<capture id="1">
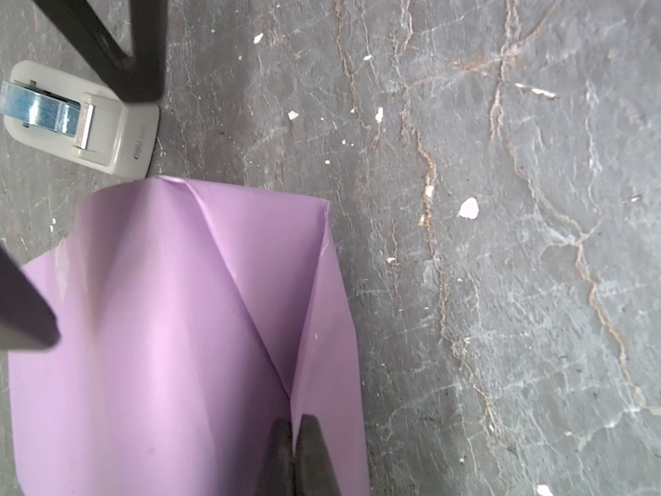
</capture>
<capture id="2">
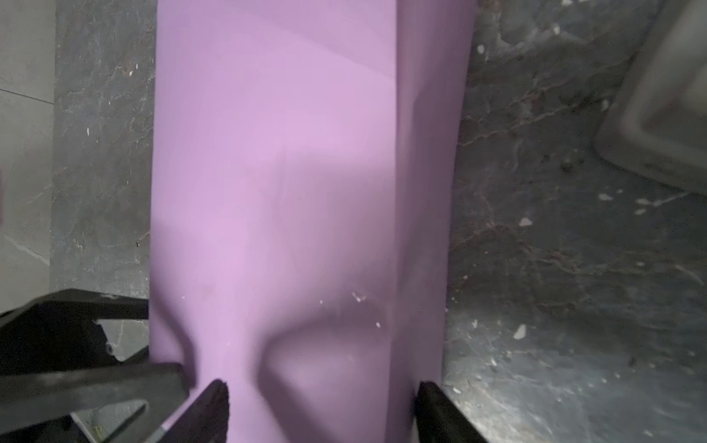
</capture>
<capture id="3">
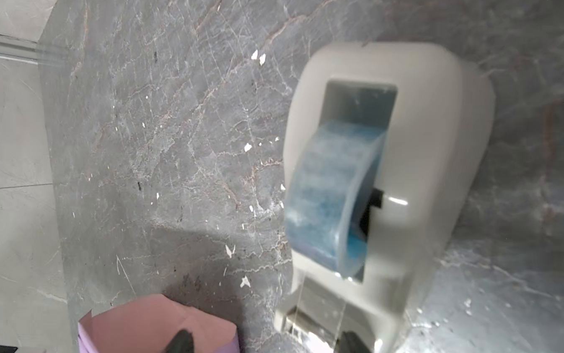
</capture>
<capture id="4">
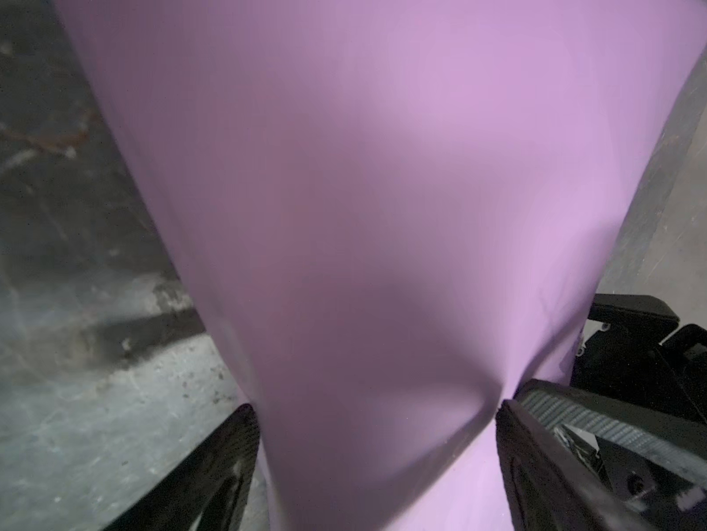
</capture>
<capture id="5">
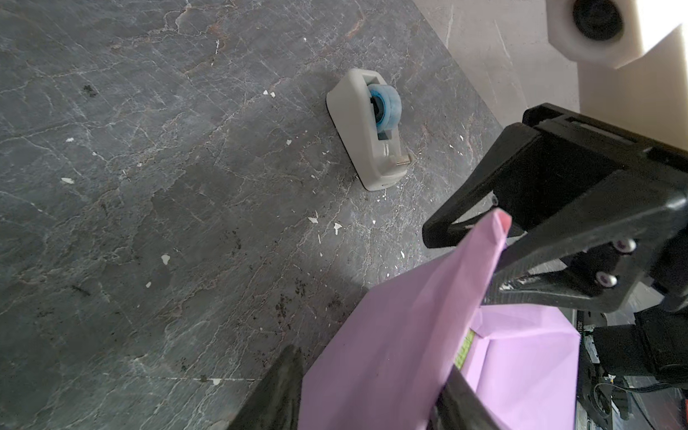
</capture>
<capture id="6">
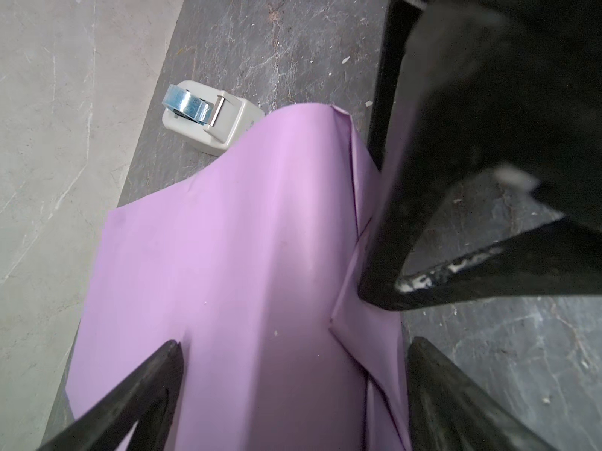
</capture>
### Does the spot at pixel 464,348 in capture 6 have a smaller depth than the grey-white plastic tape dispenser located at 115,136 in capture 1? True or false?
True.

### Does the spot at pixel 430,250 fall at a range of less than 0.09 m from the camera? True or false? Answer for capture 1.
False.

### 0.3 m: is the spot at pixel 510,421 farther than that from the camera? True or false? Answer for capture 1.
False.

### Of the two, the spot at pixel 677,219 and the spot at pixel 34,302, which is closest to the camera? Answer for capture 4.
The spot at pixel 34,302.

